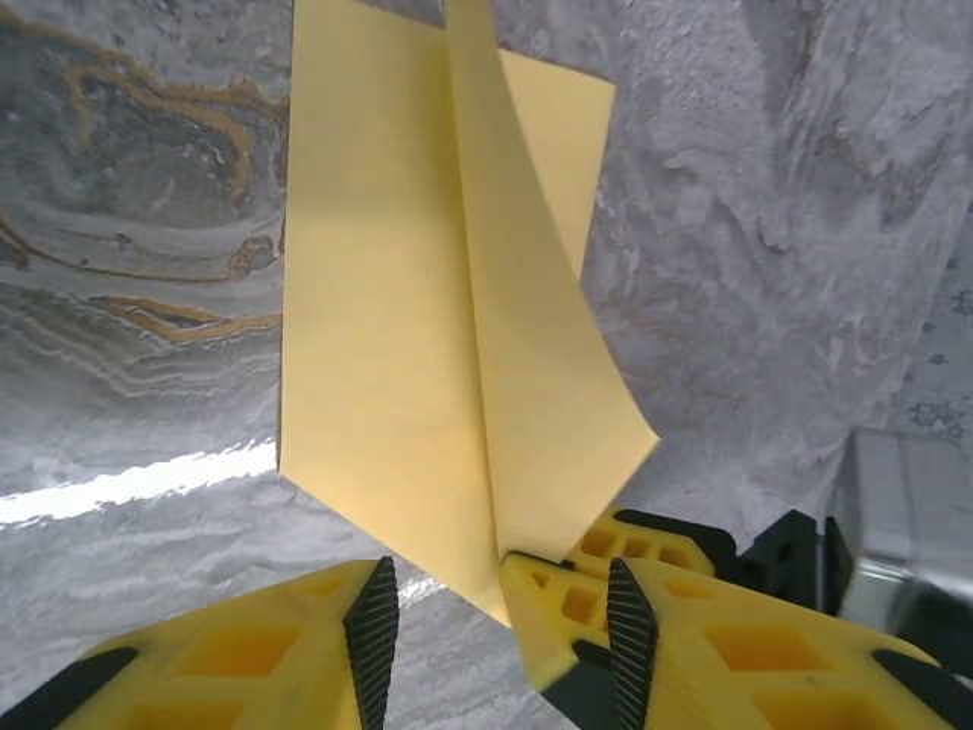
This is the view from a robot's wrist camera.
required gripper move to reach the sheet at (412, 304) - 2.2 cm to the left; 2.2 cm up; 6.9 cm forward
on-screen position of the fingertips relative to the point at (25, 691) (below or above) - above
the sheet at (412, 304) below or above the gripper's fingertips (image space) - above
